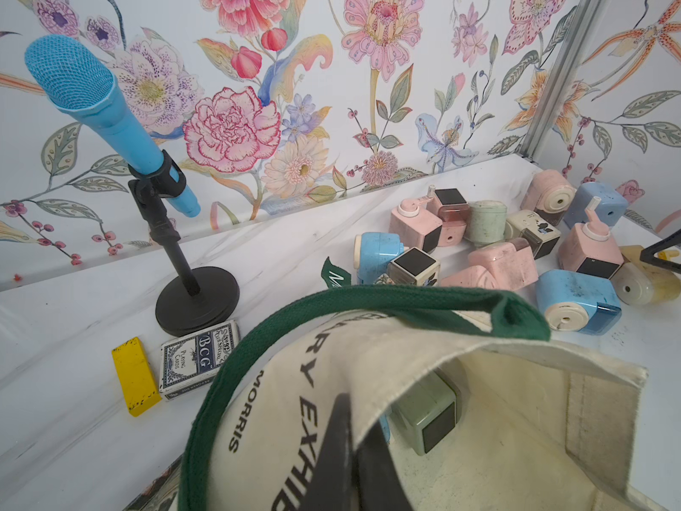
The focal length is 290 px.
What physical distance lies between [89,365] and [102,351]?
0.018 meters

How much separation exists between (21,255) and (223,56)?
43.7 cm

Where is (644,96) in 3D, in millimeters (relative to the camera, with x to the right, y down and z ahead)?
(605, -297, 527)

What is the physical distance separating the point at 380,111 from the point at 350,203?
17.7 cm

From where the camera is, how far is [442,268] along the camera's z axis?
46.8 cm

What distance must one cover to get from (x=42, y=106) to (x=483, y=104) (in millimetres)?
768

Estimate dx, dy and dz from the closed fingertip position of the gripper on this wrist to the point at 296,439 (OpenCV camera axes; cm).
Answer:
(-2.1, 1.3, 0.9)

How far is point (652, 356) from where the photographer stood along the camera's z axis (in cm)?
35.4

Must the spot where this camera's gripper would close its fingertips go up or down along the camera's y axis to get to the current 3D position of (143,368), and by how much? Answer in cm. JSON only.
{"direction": "down", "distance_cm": 7.8}

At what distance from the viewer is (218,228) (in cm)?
57.4

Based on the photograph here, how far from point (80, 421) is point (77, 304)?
180mm

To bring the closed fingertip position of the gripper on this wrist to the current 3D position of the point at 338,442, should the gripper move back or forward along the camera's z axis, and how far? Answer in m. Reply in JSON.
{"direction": "back", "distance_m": 0.022}

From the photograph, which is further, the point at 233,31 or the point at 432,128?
the point at 432,128

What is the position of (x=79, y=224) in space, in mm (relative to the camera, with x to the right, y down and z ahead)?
(-422, -48, 488)

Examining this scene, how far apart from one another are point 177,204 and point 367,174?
15.13 inches

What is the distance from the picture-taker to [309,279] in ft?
1.509

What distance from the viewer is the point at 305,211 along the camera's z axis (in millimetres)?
579

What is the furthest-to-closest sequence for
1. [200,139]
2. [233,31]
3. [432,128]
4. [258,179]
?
[432,128], [258,179], [200,139], [233,31]

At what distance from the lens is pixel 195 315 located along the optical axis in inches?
15.79

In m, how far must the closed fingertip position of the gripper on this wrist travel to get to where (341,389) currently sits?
0.008

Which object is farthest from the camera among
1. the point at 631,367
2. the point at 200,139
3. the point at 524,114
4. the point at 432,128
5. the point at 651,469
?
the point at 524,114

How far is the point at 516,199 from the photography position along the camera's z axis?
0.597 m

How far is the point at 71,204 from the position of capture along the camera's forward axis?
46.6 centimetres

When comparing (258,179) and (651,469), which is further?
(258,179)

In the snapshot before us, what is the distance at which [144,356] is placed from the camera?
37.1cm

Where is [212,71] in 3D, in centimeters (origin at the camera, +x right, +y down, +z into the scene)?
(-18.5, -25.0, 42.0)

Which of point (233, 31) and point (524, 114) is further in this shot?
point (524, 114)
